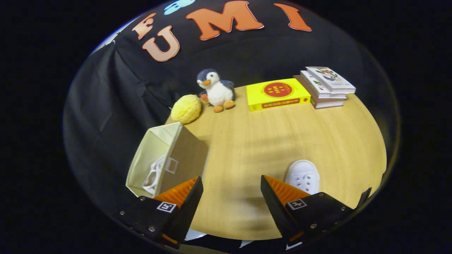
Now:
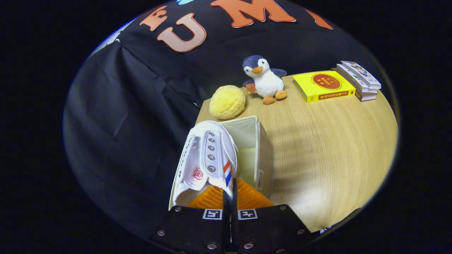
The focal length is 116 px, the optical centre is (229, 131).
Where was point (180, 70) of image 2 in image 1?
[159, 77]
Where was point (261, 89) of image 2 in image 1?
[210, 99]
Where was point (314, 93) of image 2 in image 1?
[256, 102]
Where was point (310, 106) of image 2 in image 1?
[252, 115]
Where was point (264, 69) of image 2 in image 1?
[213, 81]
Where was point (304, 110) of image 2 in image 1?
[245, 118]
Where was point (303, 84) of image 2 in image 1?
[250, 93]
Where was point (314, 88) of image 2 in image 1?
[260, 97]
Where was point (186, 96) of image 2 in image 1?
[162, 101]
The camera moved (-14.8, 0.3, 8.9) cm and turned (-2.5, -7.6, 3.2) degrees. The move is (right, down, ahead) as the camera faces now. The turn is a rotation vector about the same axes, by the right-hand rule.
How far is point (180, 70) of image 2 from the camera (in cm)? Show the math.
In image 1: (159, 77)
Lens distortion: too large to triangulate
Depth by eye ≈ 70.0 cm
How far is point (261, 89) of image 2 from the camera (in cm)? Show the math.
In image 1: (210, 99)
Lens distortion: too large to triangulate
Depth by eye ≈ 40.9 cm
